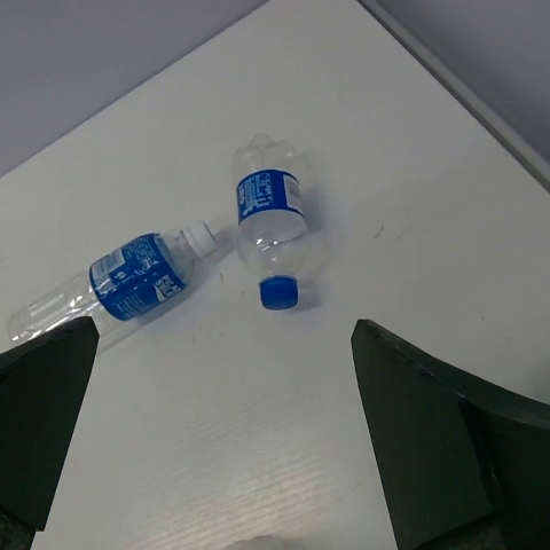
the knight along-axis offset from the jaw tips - no knight in this image
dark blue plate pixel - can't see any dark blue plate
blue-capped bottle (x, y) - <270, 222>
